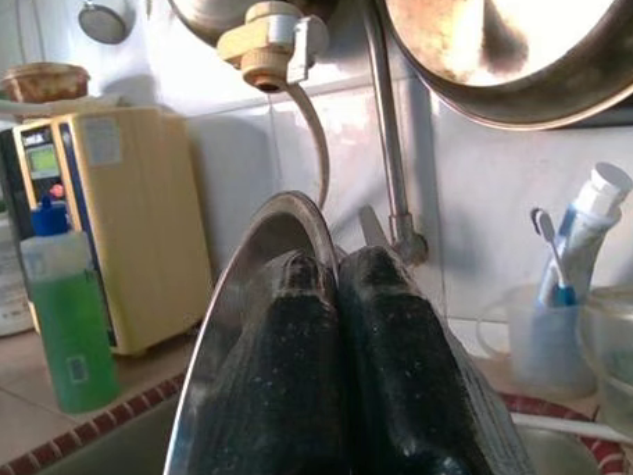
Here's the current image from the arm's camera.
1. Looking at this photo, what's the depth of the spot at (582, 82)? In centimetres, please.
approx. 39.2 cm
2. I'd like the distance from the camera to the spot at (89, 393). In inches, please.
approx. 20.9 in
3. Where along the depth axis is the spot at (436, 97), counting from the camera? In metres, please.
approx. 0.524 m
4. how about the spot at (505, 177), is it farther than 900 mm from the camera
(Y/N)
N
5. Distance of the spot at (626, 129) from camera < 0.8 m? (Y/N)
Y
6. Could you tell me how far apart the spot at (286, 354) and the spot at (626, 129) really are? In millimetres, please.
approx. 458 mm
